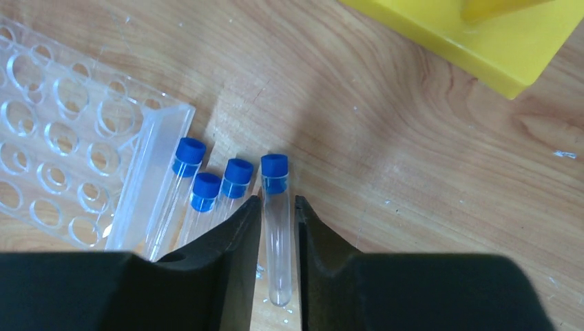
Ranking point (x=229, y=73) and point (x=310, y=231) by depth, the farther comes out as point (x=229, y=73).
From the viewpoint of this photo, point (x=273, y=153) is 15 centimeters away.
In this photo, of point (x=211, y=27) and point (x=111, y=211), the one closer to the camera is point (x=211, y=27).
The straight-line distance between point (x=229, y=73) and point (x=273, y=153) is 4 centimeters.
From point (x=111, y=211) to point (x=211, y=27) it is 11 centimeters.
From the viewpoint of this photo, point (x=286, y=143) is 14 centimeters away.
